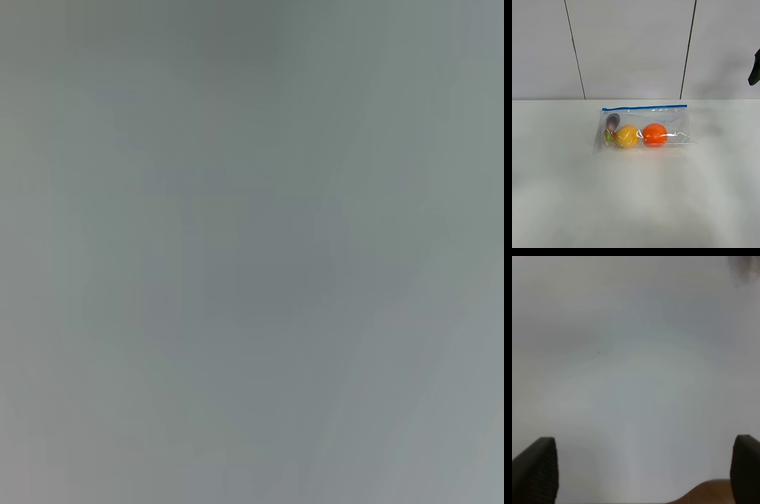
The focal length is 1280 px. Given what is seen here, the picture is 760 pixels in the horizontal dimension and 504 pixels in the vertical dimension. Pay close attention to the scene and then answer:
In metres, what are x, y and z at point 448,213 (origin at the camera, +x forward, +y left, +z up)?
(0.343, -0.053, 0.010)

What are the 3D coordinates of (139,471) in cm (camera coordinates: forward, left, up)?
(36.1, 3.1, -6.1)

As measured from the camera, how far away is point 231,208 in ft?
1.14

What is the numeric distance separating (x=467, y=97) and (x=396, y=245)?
4.4 cm

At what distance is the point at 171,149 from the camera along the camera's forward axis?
13.68 inches

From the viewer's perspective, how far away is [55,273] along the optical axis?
0.36 meters

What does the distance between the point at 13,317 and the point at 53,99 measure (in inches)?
2.43

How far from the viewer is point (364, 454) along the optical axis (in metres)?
0.35

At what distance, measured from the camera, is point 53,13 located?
345 millimetres

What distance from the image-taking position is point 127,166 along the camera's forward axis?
349 mm

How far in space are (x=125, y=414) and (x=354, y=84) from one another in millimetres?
111

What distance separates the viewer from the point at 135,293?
0.35 meters

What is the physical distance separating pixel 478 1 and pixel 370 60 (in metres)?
0.03

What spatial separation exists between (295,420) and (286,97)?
8.9 cm

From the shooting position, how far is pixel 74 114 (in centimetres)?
34.9

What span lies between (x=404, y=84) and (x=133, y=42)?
0.243 ft

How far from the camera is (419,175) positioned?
34.2cm

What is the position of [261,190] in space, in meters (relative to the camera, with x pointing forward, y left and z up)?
(0.347, -0.003, 0.017)
